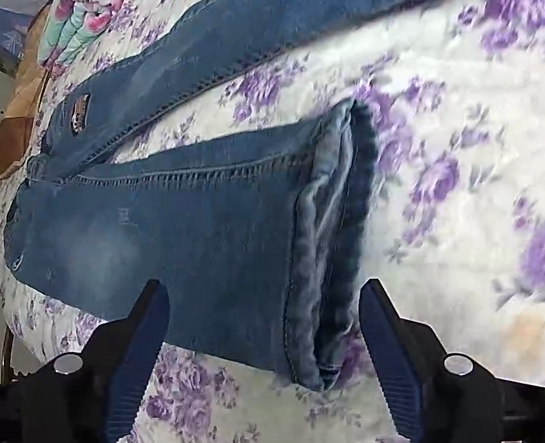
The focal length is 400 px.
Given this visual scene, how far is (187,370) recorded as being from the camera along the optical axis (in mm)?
215

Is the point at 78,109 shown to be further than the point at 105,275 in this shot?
Yes

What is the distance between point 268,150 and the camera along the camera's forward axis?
21.1 cm

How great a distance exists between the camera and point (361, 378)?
14.2 cm

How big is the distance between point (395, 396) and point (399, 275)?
0.216ft

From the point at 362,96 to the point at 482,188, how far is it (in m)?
0.080

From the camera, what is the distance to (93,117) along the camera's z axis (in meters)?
0.463

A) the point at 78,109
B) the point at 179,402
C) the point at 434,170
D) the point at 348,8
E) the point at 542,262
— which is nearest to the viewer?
the point at 542,262

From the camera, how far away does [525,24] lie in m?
0.124

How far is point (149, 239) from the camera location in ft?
0.899

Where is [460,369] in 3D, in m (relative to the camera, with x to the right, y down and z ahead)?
(0.041, 0.033, 0.075)

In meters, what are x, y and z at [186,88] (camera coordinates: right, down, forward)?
(-0.065, -0.099, 0.282)

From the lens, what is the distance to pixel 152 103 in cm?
31.0

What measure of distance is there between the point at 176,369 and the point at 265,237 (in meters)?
0.103

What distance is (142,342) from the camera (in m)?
0.095

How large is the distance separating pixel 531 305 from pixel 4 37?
1.955 metres

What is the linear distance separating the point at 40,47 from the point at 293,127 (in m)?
0.914

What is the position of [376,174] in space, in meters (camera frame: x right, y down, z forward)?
(0.044, -0.020, 0.164)

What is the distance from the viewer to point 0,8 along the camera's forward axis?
114.1cm

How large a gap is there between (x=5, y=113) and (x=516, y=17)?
3.789 feet

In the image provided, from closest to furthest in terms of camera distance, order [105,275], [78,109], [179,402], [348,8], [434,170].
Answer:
[434,170] → [348,8] → [179,402] → [105,275] → [78,109]

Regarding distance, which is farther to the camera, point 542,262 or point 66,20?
point 66,20

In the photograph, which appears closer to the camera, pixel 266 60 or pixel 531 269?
pixel 531 269
